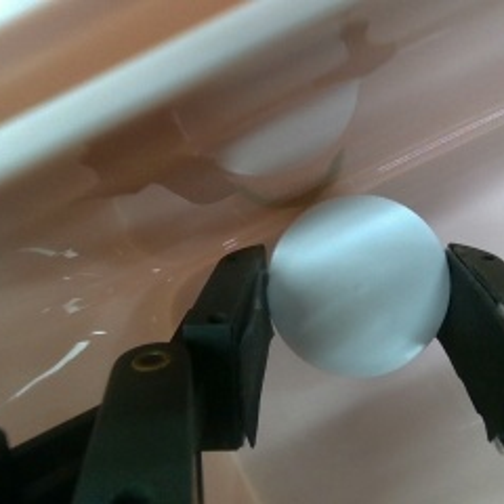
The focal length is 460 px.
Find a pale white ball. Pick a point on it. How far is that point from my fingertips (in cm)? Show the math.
Where the fingertips would meet: pixel (351, 282), depth ≈ 11.4 cm
Pale white ball: pixel (358, 290), depth ≈ 9.4 cm
Forward = object depth - fingertip depth = 9.4 - 11.4 = -2.0 cm
Right of the fingertips ≈ 0.0 cm
Down from the fingertips ≈ 0.0 cm
Straight-line distance = √(forward² + right² + down²) = √((-2.0)² + 0.0² + 0.0²) = 2.0 cm
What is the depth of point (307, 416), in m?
0.161
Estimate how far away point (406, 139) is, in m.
0.153
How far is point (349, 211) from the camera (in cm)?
9.4
